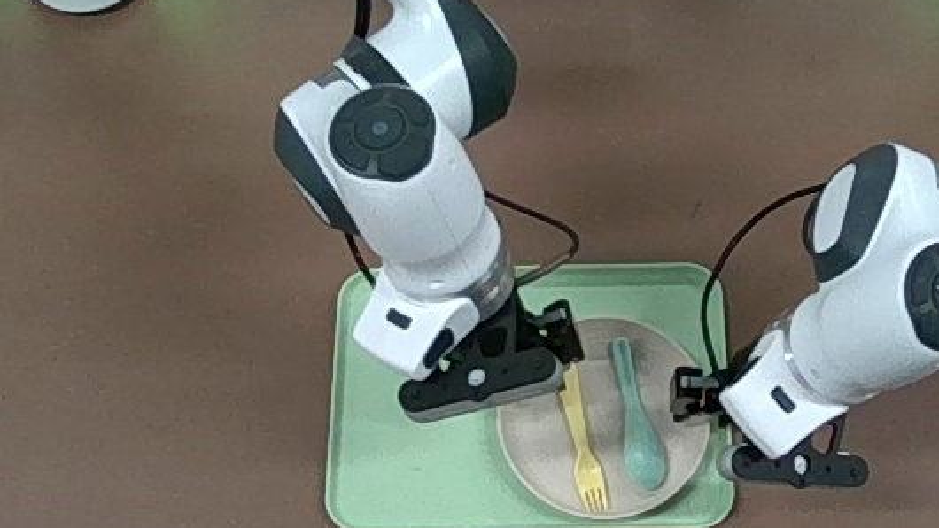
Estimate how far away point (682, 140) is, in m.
1.233
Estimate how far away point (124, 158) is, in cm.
124.0
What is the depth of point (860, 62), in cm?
126.6
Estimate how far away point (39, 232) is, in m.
1.214
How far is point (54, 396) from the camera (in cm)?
115.3
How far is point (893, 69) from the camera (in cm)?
126.0
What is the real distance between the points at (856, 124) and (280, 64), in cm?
62.7
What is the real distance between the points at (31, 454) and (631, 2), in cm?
78.0
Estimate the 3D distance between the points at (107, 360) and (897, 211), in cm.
77.6
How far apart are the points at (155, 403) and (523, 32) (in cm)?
55.2
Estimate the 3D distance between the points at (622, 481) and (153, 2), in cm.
75.6
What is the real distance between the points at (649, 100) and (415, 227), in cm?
56.6
